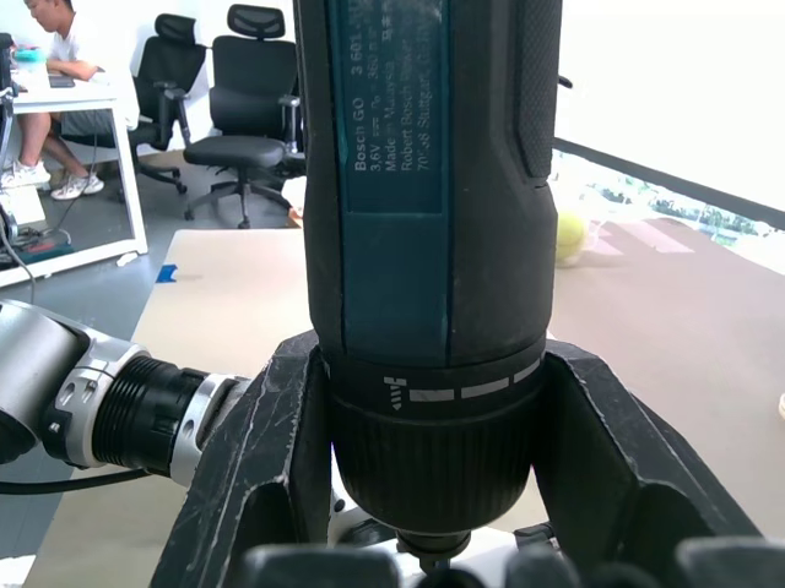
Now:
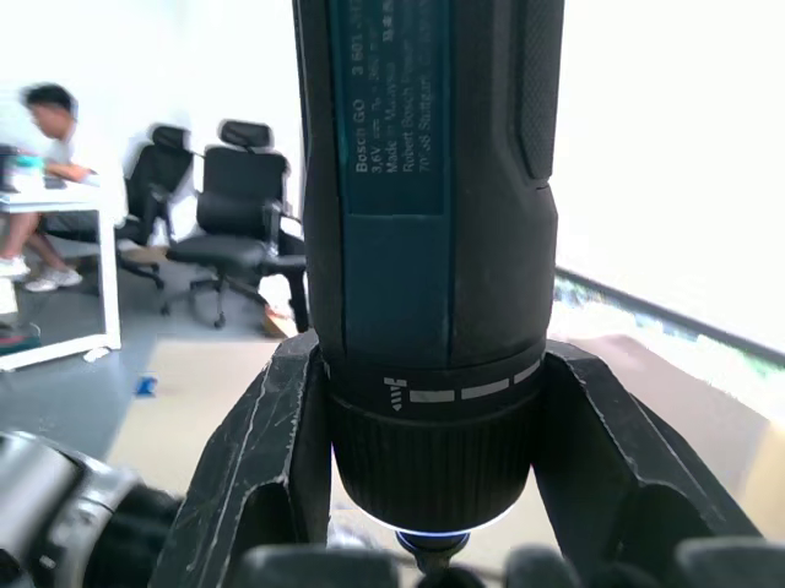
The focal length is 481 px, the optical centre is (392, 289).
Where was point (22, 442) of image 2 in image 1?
[18, 311]
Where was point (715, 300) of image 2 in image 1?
[779, 180]
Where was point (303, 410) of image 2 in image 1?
on the gripper
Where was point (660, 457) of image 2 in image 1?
on the gripper
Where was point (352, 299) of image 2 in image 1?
on the gripper
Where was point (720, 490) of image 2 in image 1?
on the gripper
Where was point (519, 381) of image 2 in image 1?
on the gripper
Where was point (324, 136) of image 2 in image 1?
on the gripper
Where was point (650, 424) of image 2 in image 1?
on the gripper
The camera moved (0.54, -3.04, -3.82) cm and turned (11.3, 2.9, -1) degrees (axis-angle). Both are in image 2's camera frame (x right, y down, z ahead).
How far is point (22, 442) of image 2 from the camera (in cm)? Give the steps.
Match in image 1: (18, 311)
Lens distortion: small
With the camera's turn undone = (18, 311) rotated by (-11.3, -2.9, 1) degrees = (-36, 404)
Shift in x = -36 − 22 = -58 px
Pixels from centre = -36 − 392 = -428 px
Depth = (focal length × move right − pixels from centre × move ahead) ÷ shift = (481 × 0.54 − (-428) × (-3.82)) ÷ (-58) = (259.74 − 1634.96) ÷ (-58) = -1375.22 ÷ (-58) = 23.7 cm
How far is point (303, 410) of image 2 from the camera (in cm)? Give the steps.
Match in image 1: it moves with the camera, so can't triangulate
Estimated depth ≈ 6.8 cm
